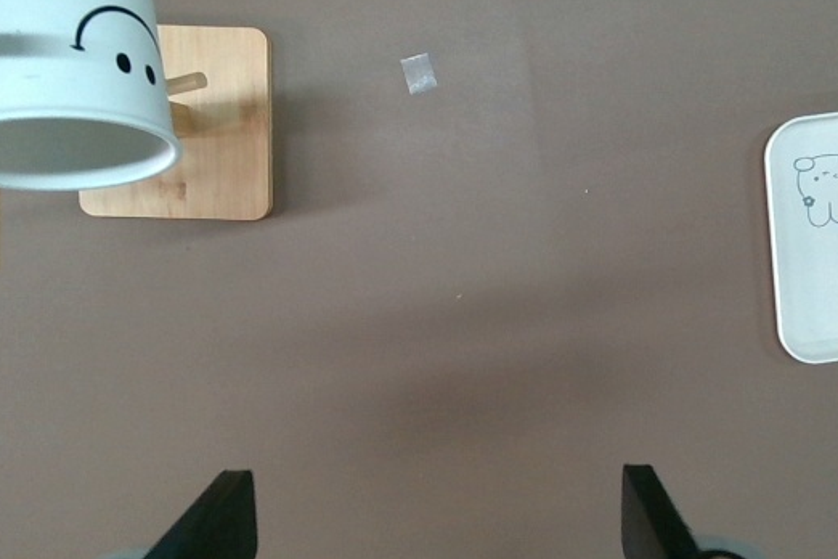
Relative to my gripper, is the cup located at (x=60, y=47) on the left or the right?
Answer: left
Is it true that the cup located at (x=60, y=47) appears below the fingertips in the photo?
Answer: no
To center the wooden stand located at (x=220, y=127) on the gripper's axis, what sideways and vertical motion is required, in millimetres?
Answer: 209 left and 130 up
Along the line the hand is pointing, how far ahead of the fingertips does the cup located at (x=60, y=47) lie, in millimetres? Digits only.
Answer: 95
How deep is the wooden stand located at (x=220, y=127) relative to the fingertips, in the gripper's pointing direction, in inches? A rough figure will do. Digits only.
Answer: 14
